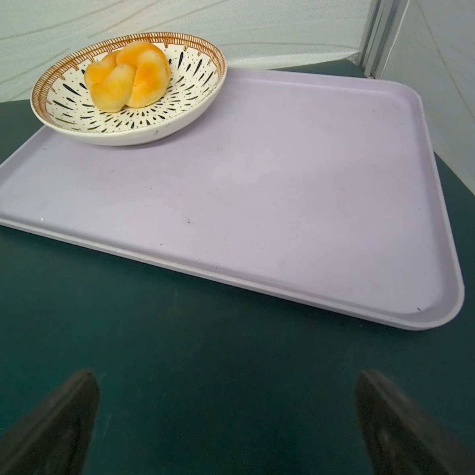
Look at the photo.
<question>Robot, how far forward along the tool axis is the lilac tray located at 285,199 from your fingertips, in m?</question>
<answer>It's 0.168 m.</answer>
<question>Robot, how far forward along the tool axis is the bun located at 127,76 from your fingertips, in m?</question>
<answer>It's 0.271 m.</answer>
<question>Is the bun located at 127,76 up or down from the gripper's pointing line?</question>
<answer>The gripper should go up.</answer>
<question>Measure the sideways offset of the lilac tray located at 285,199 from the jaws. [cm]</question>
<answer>Roughly 5.5 cm right.</answer>
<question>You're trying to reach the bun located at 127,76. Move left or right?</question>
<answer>Looks like left.</answer>
